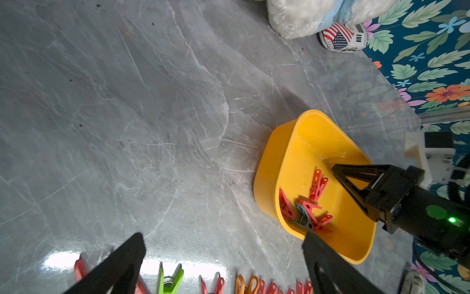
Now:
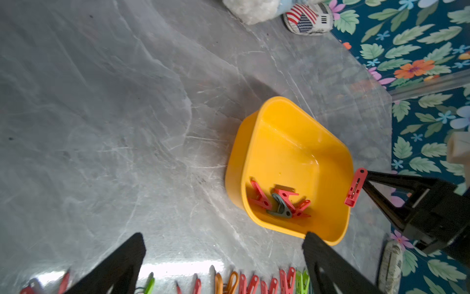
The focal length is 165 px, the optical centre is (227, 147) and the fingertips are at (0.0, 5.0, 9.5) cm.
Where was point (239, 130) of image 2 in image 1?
[271, 138]
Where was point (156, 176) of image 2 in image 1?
[193, 173]
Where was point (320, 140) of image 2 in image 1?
[345, 156]
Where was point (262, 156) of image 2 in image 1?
[289, 166]
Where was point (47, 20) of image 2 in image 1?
[118, 25]
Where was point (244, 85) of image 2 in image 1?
[277, 96]
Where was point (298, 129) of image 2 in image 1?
[327, 143]
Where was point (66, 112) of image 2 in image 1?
[125, 106]
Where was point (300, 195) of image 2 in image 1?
[323, 209]
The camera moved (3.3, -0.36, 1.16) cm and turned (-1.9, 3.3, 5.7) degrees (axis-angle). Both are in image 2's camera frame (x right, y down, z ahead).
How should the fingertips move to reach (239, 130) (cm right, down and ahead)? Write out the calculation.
Match in image 1: (271, 138)
Lens distortion: small
Without the rotation = (271, 138) rotated by (1.9, -3.3, -5.7) degrees = (260, 129)
Parallax in x = 260 - 239 = 21 px
Pixels from centre = 260 - 227 = 33 px
Depth = (focal length · move right - pixels from centre · move ahead) / parallax = (165 · 3.3 - 33 · 1.16) / 21 = (544.5 - 38.28) / 21 = 506.22 / 21 = 24.1 cm
Right of the camera ≈ 1.8 cm
Down from the camera ≈ -2.3 cm
Offset = (right, down, depth) - fingertips = (1.8, -2.3, 24.1) - (0.0, 5.0, 9.5) = (1.8, -7.3, 14.6) cm
Between the fingers? no
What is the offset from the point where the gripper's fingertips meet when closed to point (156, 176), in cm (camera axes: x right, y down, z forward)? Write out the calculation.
Match in image 1: (193, 173)
Lens distortion: small
Without the rotation = (193, 173) rotated by (1.9, -3.3, -5.7) degrees = (186, 171)
Parallax in x = 186 - 156 = 30 px
Pixels from centre = 186 - 227 = -41 px
Depth = (focal length · move right - pixels from centre · move ahead) / parallax = (165 · 3.3 - (-41) · 1.16) / 30 = (544.5 - (-47.56)) / 30 = 592.06 / 30 = 19.7 cm
Right of the camera ≈ -8.5 cm
Down from the camera ≈ 3.2 cm
Offset = (right, down, depth) - fingertips = (-8.5, 3.2, 19.7) - (0.0, 5.0, 9.5) = (-8.5, -1.8, 10.2) cm
Between the fingers? no
